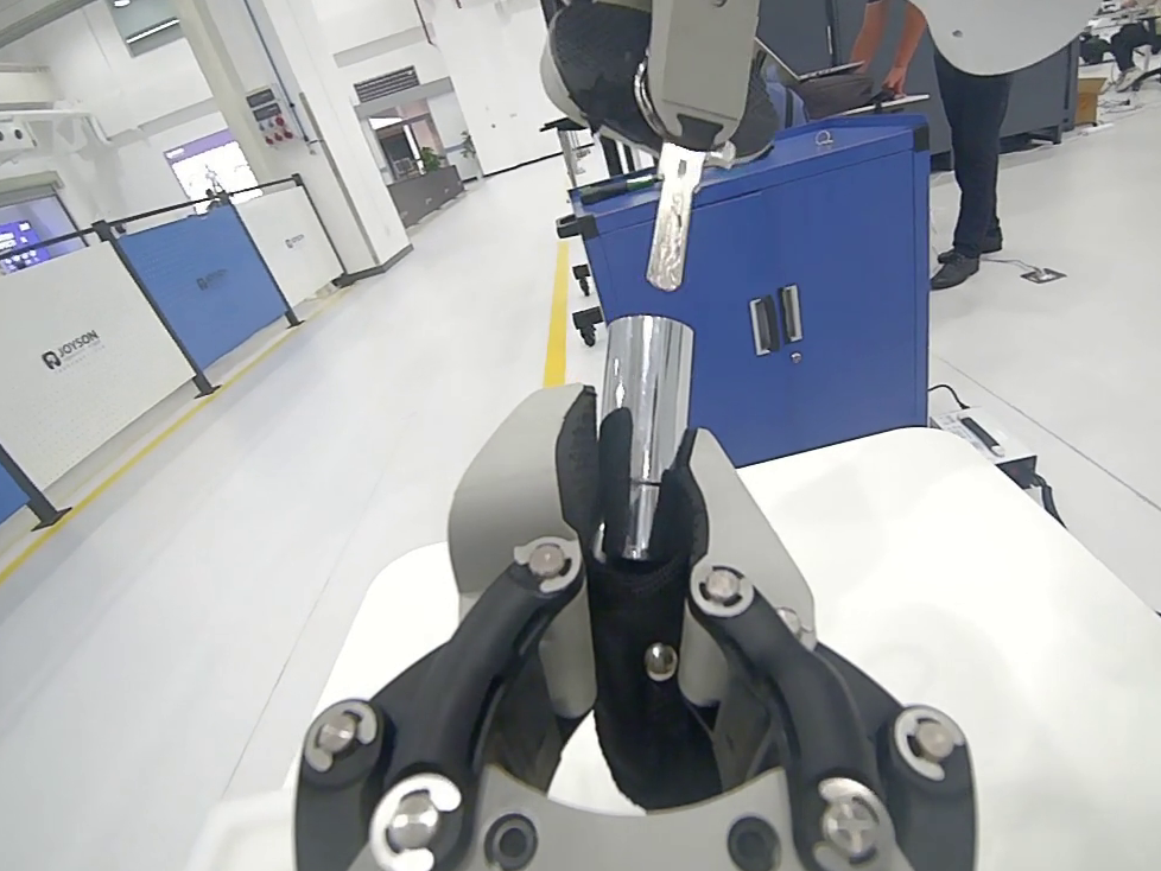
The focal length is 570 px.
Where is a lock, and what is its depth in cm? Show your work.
Pixel: (648, 401)
Opposite edges: (634, 553), (650, 315)
Size in the image = sqrt((650 - 634)^2 + (553 - 315)^2) = 239 px
True size: about 5.1 cm
Distance from the camera = focal length * true size / size in the image = 570 * 5.1 / 239 = 12.2 cm
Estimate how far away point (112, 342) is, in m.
3.139
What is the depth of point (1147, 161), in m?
3.160
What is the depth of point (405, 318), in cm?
411.5
